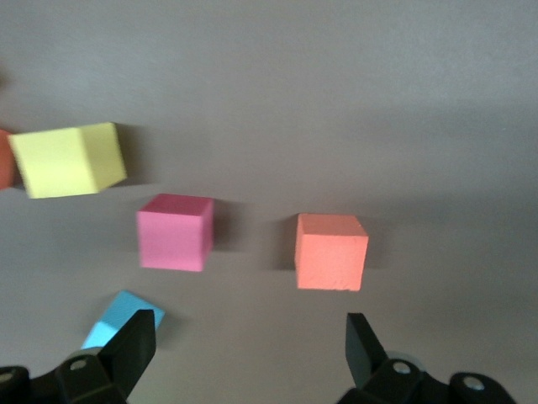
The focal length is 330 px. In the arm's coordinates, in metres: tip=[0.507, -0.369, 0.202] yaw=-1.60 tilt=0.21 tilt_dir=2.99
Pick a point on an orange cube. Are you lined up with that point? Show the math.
Orange cube: pixel (331, 244)
Spot straight below the gripper: (266, 207)
Offset right in the picture: about 0.063 m
Offset up in the picture: about -0.018 m
Picture right, in the arm's axes = (cos(yaw), sin(yaw)) = (cos(-1.60), sin(-1.60)) = (-0.029, -1.000)
Picture up, in the arm's axes = (-sin(yaw), cos(yaw)) = (1.000, -0.029)
Move = offset right * picture right + offset up * picture up = 0.063 * (-0.029, -1.000) + (-0.018) * (1.000, -0.029) = (-0.020, -0.062) m
New position = tip + move = (0.507, -0.369) + (-0.020, -0.062) = (0.487, -0.431) m
Distance to move = sqrt((-0.020)^2 + (-0.062)^2) = 0.065 m
Lined up (within 0.02 m)? 0.065 >= 0.02, so no
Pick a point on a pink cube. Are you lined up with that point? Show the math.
Pink cube: pixel (174, 222)
Spot straight below the gripper: (266, 207)
Offset right in the picture: about -0.085 m
Offset up in the picture: about 0.005 m (as if seen from straight overhead; perspective puts the point's pixel below the landing spot)
Picture right, in the arm's axes = (cos(yaw), sin(yaw)) = (cos(-1.60), sin(-1.60)) = (-0.029, -1.000)
Picture up, in the arm's axes = (-sin(yaw), cos(yaw)) = (1.000, -0.029)
Move = offset right * picture right + offset up * picture up = -0.085 * (-0.029, -1.000) + 0.005 * (1.000, -0.029) = (0.007, 0.085) m
New position = tip + move = (0.507, -0.369) + (0.007, 0.085) = (0.514, -0.284) m
Distance to move = sqrt(0.007^2 + 0.085^2) = 0.085 m
Lined up (within 0.02 m)? 0.085 >= 0.02, so no
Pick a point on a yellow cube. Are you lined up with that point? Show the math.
Yellow cube: pixel (68, 162)
Spot straight below the gripper: (266, 207)
Offset right in the picture: about -0.174 m
Offset up in the picture: about 0.064 m
Picture right, in the arm's axes = (cos(yaw), sin(yaw)) = (cos(-1.60), sin(-1.60)) = (-0.029, -1.000)
Picture up, in the arm's axes = (-sin(yaw), cos(yaw)) = (1.000, -0.029)
Move = offset right * picture right + offset up * picture up = -0.174 * (-0.029, -1.000) + 0.064 * (1.000, -0.029) = (0.069, 0.172) m
New position = tip + move = (0.507, -0.369) + (0.069, 0.172) = (0.576, -0.197) m
Distance to move = sqrt(0.069^2 + 0.172^2) = 0.185 m
Lined up (within 0.02 m)? 0.185 >= 0.02, so no
